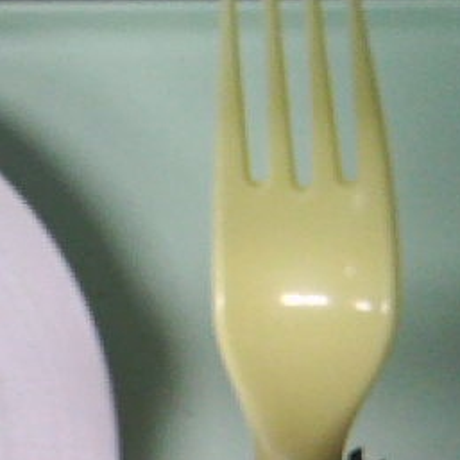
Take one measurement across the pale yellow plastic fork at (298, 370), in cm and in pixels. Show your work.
Physical size ≈ 1.9 cm
Endpoints: (228, 370), (376, 370)
Apparent size = 376 - 228 = 148 px
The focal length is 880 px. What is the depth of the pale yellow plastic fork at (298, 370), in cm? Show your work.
Depth = focal length × physical size / apparent size = 880 × 1.9 / 148 = 11.3 cm
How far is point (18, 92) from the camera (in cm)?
24.9
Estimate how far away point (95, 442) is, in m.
0.219
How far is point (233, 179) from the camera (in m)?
0.118
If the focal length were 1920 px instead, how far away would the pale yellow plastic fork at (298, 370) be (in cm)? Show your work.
Depth = focal length × physical size / apparent size = 1920 × 1.9 / 148 = 24.6 cm
